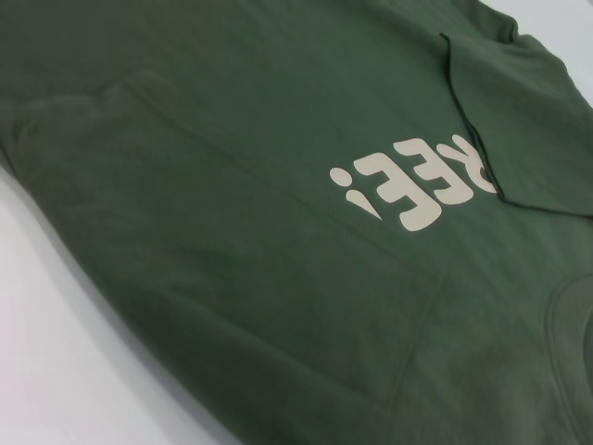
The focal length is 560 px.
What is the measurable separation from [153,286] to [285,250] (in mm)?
64

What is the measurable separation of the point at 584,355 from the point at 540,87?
245 millimetres

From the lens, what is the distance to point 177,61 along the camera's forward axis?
309mm

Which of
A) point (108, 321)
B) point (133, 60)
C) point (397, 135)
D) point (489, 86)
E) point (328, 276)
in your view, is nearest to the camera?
point (108, 321)

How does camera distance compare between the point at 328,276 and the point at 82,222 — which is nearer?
the point at 82,222

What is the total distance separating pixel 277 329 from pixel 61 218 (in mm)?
95

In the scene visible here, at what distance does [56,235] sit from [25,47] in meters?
0.107

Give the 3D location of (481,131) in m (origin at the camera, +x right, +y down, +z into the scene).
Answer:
(0.134, -0.067, 0.398)

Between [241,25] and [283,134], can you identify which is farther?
[241,25]

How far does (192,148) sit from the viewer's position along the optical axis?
0.890 ft

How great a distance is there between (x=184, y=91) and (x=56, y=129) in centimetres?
7.5

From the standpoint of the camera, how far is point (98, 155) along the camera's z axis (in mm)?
244

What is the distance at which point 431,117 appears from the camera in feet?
1.262

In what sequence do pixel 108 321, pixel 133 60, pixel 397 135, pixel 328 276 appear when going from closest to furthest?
pixel 108 321 → pixel 328 276 → pixel 133 60 → pixel 397 135

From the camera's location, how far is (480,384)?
9.95 inches

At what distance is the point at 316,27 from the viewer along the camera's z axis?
0.398 metres

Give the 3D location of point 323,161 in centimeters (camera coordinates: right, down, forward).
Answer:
(1.8, -3.5, 30.7)

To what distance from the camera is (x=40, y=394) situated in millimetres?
181

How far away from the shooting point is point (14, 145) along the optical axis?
230mm

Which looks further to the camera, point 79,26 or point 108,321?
point 79,26

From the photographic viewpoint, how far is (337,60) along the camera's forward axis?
1.250 feet

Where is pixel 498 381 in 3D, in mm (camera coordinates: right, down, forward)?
(95, 71, 258)
